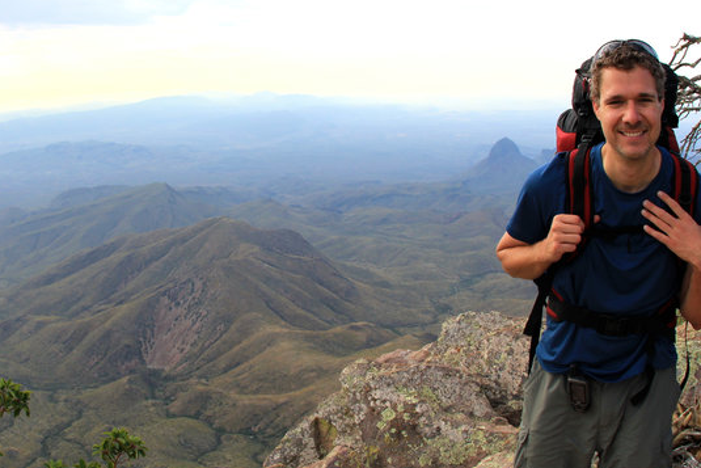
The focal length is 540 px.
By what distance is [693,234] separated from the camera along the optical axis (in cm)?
418

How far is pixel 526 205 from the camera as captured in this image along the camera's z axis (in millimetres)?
4574

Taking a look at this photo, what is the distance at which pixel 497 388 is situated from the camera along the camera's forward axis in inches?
467

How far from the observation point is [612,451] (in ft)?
15.8

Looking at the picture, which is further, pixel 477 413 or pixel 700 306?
pixel 477 413

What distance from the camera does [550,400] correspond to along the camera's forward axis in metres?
4.82

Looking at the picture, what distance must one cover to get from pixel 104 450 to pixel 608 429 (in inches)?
199

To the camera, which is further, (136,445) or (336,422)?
(336,422)

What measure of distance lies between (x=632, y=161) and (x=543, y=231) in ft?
2.73

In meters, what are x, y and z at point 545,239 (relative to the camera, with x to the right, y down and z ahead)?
(1.53, 0.03, 4.49)

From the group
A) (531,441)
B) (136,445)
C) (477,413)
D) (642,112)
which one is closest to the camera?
(642,112)

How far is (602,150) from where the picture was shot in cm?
452

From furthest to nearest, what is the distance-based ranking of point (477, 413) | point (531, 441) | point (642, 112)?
point (477, 413)
point (531, 441)
point (642, 112)

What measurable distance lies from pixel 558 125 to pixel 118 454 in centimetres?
583

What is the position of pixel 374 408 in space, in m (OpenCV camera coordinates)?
(0.42, 3.46, 11.13)

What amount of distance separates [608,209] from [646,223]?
28 cm

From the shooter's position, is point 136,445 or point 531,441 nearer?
point 531,441

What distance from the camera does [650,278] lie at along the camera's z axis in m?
4.48

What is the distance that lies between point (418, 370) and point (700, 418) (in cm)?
522

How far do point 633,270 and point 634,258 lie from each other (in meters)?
0.09

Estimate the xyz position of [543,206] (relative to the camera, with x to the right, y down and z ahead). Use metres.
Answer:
(1.54, -0.24, 4.55)

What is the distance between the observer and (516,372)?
12.2 metres

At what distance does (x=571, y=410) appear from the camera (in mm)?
4800
